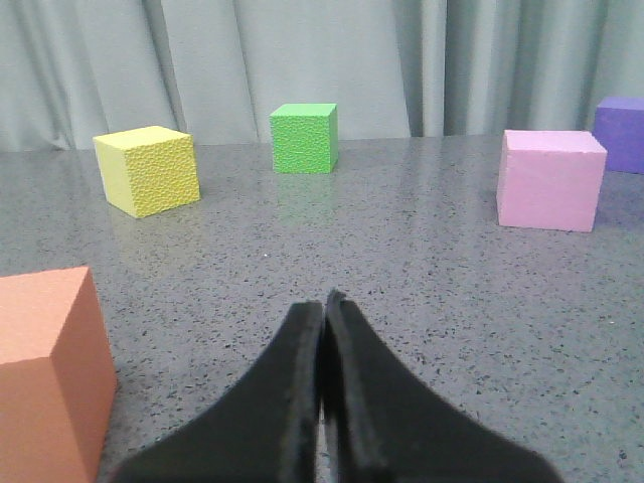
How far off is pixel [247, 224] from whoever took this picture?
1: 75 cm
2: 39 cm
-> 2
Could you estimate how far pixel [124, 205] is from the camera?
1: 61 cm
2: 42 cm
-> 2
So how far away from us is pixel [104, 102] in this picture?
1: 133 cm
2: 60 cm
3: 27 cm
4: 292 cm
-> 2
